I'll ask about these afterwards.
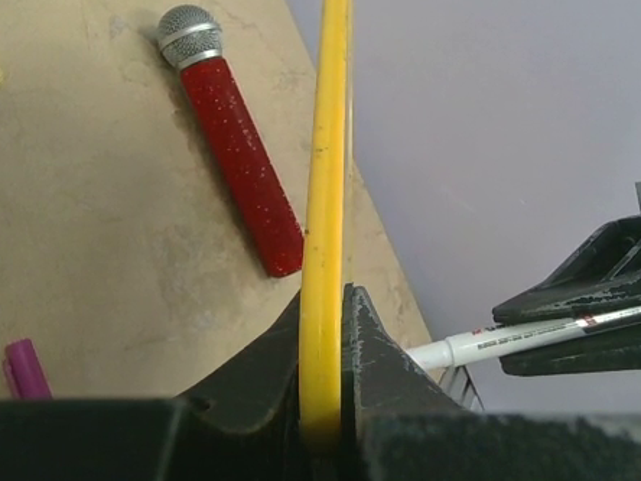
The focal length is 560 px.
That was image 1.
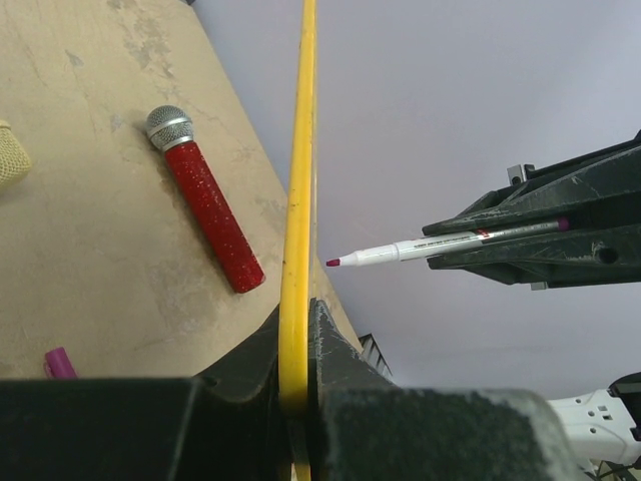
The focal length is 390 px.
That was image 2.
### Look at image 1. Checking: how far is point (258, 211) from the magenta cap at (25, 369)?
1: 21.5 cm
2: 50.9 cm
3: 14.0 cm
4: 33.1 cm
1

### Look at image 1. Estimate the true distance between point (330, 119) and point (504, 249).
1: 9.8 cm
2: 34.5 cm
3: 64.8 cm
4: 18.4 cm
3

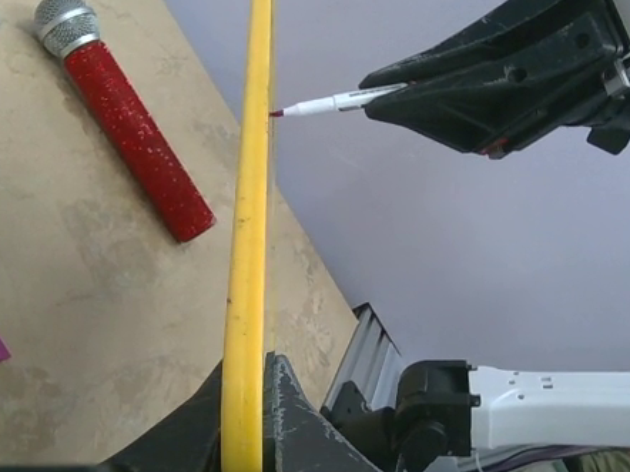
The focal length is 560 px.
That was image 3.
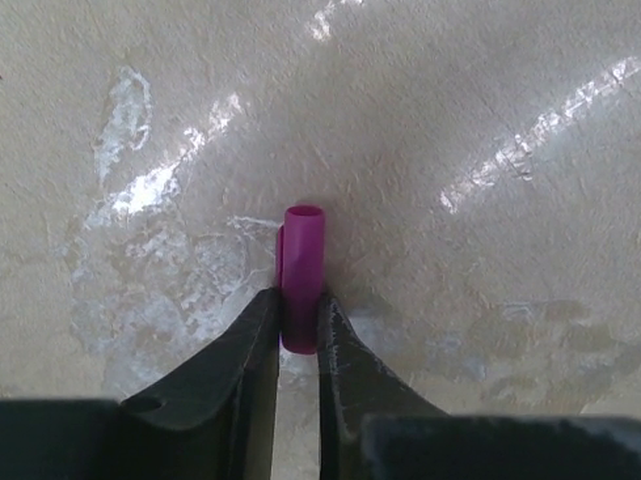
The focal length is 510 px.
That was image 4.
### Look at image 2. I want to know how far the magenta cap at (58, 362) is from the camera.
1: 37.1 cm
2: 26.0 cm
2

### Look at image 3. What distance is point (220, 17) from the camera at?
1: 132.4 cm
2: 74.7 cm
2

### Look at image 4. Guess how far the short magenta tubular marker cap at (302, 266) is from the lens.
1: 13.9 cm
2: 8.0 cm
1

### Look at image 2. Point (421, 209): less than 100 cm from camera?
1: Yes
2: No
1

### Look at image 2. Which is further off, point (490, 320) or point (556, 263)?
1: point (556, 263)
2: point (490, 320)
2

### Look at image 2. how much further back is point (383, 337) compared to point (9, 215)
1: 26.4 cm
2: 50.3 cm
2

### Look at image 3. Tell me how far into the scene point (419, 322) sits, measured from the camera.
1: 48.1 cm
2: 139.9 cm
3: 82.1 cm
3

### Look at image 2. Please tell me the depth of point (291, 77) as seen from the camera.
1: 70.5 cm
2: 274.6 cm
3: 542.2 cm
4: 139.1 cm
1

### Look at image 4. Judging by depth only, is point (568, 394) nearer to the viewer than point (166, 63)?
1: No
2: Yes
1

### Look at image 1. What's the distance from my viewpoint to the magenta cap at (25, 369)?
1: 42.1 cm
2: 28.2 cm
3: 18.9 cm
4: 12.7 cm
2

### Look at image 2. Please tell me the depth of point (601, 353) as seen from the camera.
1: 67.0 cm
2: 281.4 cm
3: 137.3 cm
1

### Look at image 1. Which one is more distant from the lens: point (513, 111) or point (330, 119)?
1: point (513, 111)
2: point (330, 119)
1

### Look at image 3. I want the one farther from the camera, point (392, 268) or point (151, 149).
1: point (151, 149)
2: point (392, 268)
2

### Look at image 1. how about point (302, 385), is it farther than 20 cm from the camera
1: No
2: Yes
1

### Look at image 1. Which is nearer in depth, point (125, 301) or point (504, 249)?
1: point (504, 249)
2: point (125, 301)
2

